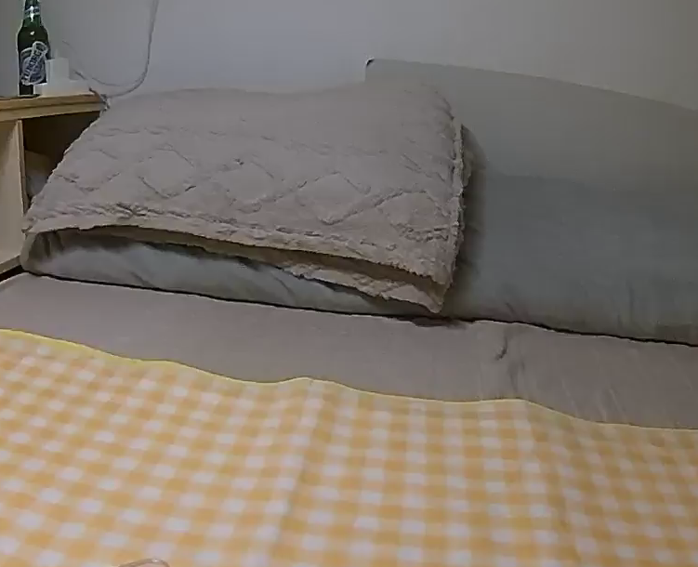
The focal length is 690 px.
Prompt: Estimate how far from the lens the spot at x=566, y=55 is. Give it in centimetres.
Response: 130 centimeters

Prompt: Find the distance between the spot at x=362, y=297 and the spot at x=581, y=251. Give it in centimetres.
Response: 37 centimeters

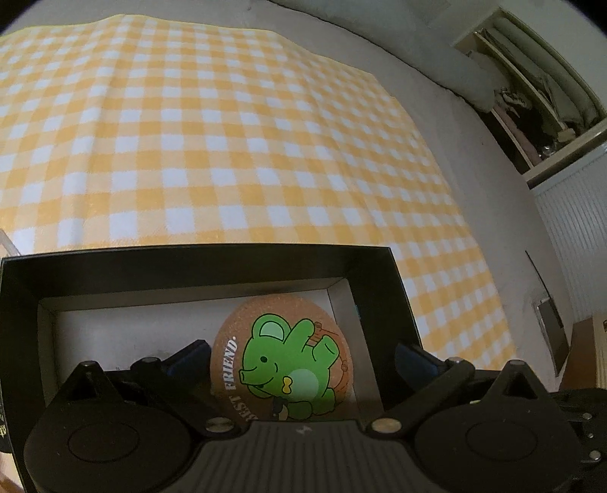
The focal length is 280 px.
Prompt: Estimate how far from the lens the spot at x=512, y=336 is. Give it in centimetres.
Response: 36 centimeters

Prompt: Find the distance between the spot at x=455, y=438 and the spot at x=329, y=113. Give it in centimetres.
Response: 38 centimeters

